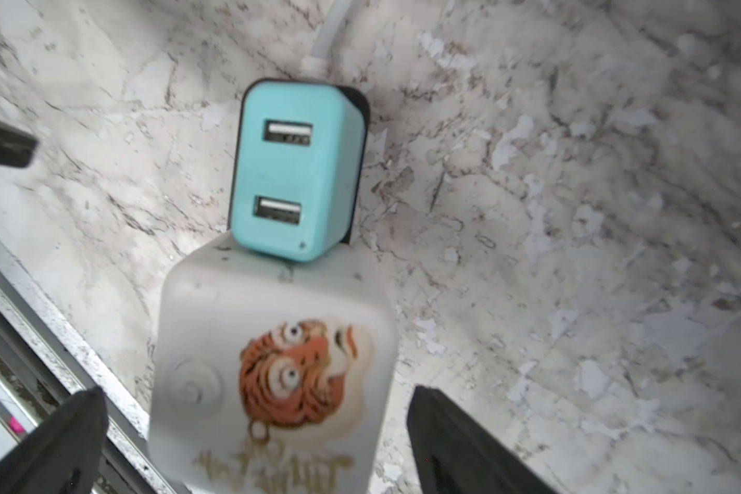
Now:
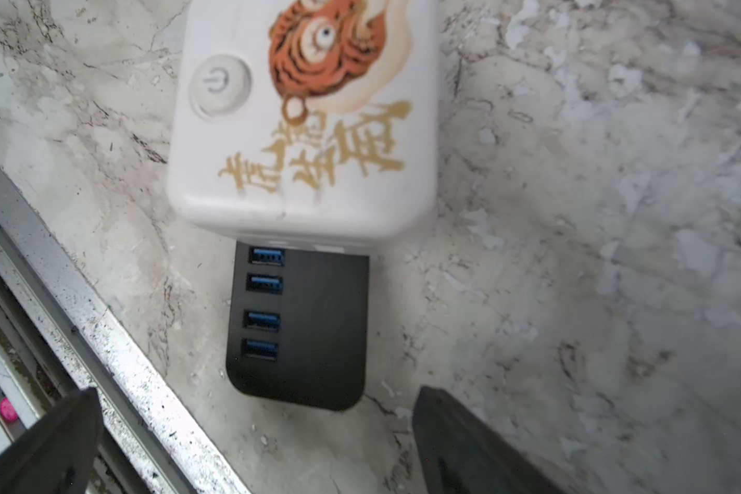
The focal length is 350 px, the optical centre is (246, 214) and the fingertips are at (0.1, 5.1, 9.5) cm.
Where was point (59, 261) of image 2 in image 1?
[46, 303]
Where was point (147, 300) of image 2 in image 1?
[132, 354]
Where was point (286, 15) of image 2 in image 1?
[257, 344]
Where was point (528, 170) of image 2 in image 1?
[479, 292]
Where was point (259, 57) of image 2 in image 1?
[230, 375]
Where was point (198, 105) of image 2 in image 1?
[176, 399]
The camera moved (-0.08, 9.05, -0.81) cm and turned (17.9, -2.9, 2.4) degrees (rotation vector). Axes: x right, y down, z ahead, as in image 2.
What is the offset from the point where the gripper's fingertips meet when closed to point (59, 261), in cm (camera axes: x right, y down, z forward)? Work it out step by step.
In image 1: (46, 303)
Lens distortion: small
With the camera's turn undone = (46, 303) rotated by (-17.9, 2.9, -2.4) degrees = (49, 439)
Disparity in y = 439 − 261 = 178 px
Pixels from centre = 439 − 214 = 225 px
Depth = (focal length × move down − pixels from centre × move ahead) ÷ disparity = (350 × 9.05 − 225 × (-0.81)) ÷ 178 = (3167.5 − (-182.25)) ÷ 178 = 3349.75 ÷ 178 = 18.8 cm
Right of the camera = (x − centre x) × depth ÷ focal length = (59 − 246) × 18.8 ÷ 350 = -10.0 cm
Down from the camera = (y − centre y) × depth ÷ focal length = (261 − 214) × 18.8 ÷ 350 = 2.5 cm
From the fingertips = (right, down, depth) − fingertips = (-10.0, 2.5, 18.8) − (0.1, 5.1, 9.5) = (-10.1, -2.6, 9.3) cm
Between the fingers? no
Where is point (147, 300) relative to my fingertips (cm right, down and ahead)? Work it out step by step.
In image 1: (132, 354)
Lens distortion: small
With the camera's turn undone = (132, 354) rotated by (-17.9, 2.9, -2.4) degrees = (140, 506)
Disparity in y = 506 − 300 = 206 px
Pixels from centre = 506 − 214 = 292 px
Depth = (focal length × move down − pixels from centre × move ahead) ÷ disparity = (350 × 9.05 − 292 × (-0.81)) ÷ 206 = (3167.5 − (-236.52)) ÷ 206 = 3404.02 ÷ 206 = 16.5 cm
Right of the camera ≈ -4.7 cm
Down from the camera ≈ 3.8 cm
From the fingertips = (right, down, depth) − fingertips = (-4.7, 3.8, 16.5) − (0.1, 5.1, 9.5) = (-4.8, -1.3, 7.0) cm
Between the fingers? no
